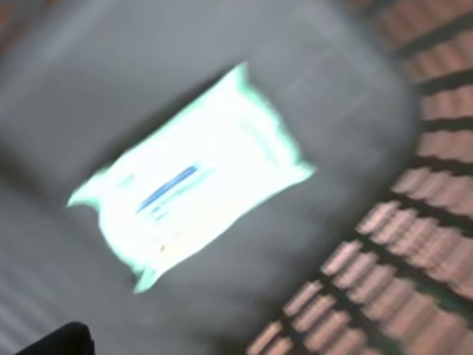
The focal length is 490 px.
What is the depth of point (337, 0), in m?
0.319
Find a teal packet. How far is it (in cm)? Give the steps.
Location: (219, 158)
Edges: (105, 237), (279, 117)
Size in the image = sqrt((279 - 105)^2 + (237 - 117)^2) = 211 px
Physical size: about 13.8 cm
Depth = focal length * physical size / size in the image = 490 * 13.8 / 211 = 32.0 cm
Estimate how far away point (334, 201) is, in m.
0.340
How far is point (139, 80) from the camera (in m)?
0.310
